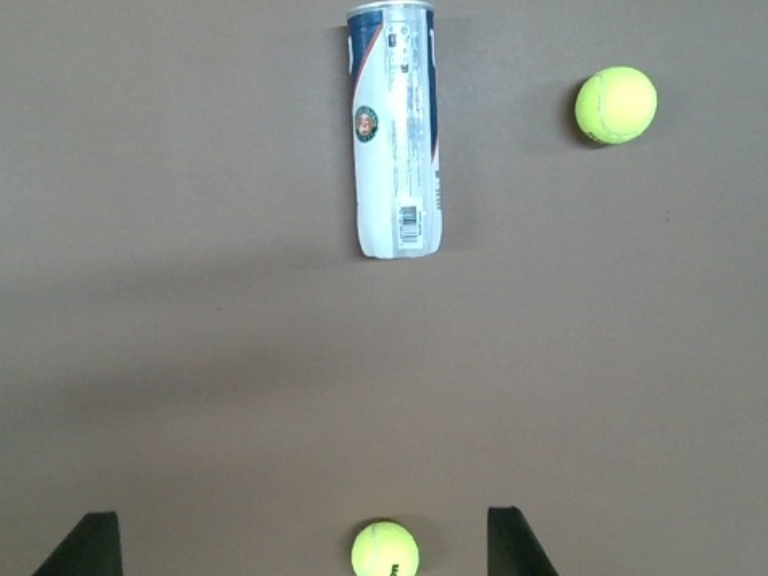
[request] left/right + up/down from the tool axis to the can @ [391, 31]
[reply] right: 5.0 cm, then up: 22.8 cm
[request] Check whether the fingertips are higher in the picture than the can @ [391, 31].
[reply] no
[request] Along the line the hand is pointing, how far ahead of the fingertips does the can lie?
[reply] ~36.5 cm
